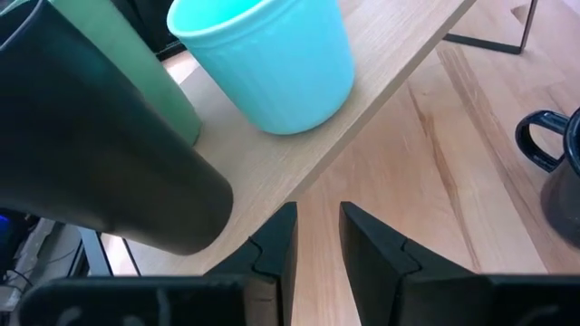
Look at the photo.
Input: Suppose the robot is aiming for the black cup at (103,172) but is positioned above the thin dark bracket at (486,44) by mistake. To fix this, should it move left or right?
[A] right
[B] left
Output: B
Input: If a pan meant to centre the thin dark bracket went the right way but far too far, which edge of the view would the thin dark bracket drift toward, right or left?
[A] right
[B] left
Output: B
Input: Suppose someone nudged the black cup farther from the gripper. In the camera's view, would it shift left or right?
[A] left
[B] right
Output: A
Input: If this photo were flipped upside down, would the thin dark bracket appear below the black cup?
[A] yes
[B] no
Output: A
